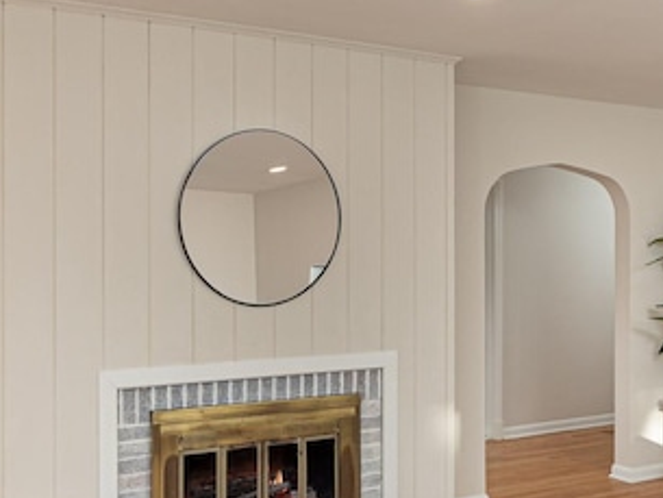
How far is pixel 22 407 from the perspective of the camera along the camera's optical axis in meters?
3.19

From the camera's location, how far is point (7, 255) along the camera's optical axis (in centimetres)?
316

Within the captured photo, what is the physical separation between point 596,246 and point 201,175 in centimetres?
482

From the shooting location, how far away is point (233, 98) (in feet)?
11.7

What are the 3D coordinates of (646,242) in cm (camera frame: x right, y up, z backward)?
(204, 4, -544)

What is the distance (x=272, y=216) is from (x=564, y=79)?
1941 mm

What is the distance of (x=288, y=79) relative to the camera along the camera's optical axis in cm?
370

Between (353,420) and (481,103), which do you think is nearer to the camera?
(353,420)

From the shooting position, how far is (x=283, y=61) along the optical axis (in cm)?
368

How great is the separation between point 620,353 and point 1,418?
388 cm

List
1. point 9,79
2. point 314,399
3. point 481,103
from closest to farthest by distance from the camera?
point 9,79 < point 314,399 < point 481,103

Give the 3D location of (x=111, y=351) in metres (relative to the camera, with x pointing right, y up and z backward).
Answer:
(-0.86, -0.40, -3.34)

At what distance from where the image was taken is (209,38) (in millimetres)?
3514

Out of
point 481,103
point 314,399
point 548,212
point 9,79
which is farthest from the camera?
point 548,212

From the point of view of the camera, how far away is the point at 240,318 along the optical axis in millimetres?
3579

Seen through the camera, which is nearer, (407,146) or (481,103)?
(407,146)

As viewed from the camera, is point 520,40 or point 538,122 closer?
point 520,40

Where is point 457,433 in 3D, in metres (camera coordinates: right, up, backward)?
(0.72, -1.05, -4.79)

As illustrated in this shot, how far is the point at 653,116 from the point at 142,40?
11.6 feet

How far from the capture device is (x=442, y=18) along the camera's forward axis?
340 cm

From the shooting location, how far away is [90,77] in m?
3.29

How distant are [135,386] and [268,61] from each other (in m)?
1.47

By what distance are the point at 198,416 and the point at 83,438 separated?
454 millimetres
